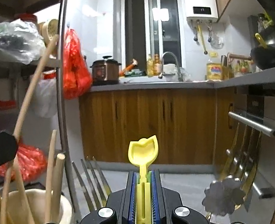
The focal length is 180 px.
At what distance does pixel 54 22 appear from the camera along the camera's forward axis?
3.657 feet

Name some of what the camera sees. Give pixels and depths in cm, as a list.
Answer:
- yellow plastic utensil [144,203]: 10.0 cm

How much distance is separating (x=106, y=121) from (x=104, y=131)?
0.095 meters

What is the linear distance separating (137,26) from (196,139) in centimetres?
155.0

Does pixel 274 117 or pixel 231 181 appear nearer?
pixel 231 181

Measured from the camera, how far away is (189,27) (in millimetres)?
1882

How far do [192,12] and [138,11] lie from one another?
0.738m

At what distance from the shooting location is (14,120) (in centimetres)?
72.9

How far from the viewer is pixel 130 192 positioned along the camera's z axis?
0.091 metres

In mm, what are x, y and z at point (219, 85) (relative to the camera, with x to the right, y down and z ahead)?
(566, -195, 1180)

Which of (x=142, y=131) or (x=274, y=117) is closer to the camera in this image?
(x=274, y=117)

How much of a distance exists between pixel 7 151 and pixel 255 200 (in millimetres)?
771

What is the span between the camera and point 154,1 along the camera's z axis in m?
2.057

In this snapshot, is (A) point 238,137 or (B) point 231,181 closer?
(B) point 231,181

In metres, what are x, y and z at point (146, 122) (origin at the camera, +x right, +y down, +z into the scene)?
(0.078, 0.089, 1.525)

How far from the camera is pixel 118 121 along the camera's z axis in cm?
157.6

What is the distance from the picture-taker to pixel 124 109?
1553 mm

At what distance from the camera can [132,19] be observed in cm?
213.9
